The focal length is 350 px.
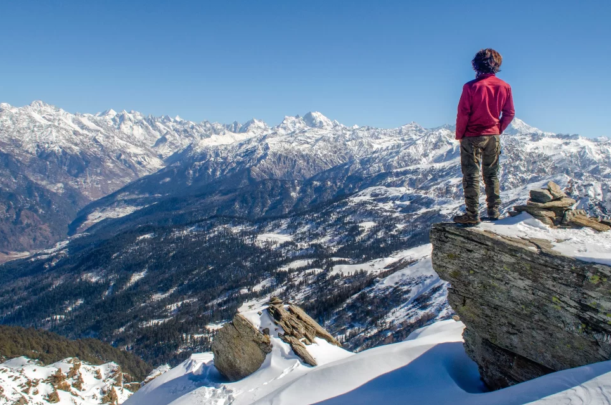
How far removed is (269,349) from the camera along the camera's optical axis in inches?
954

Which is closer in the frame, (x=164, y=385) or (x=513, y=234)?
(x=513, y=234)

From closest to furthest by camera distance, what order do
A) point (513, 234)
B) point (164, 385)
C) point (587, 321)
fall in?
1. point (587, 321)
2. point (513, 234)
3. point (164, 385)

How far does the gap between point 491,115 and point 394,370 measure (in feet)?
39.2

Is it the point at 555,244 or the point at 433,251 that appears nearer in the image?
the point at 555,244

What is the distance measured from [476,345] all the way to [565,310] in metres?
4.52

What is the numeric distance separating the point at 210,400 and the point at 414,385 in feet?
39.3

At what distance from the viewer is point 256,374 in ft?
74.6

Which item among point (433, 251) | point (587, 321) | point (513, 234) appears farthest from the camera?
point (433, 251)

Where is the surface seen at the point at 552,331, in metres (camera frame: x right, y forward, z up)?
(8.07, 11.64, -4.17)

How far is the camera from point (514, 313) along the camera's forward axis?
12612 millimetres

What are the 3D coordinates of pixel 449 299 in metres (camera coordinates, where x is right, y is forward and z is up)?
(5.72, 14.09, -3.80)

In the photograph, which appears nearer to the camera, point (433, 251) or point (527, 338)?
point (527, 338)

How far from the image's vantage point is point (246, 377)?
928 inches

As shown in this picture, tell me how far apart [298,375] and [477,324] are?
10620 mm

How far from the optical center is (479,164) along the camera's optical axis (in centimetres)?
1240

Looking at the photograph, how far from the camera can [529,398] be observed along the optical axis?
9.19m

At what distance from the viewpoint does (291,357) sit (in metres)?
23.2

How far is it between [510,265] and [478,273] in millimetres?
1359

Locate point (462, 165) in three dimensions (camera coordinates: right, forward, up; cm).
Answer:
(584, 1298, 138)

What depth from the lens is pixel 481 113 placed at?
11793 mm

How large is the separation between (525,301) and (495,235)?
7.73 feet

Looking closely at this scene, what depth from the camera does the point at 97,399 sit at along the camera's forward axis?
8064 cm
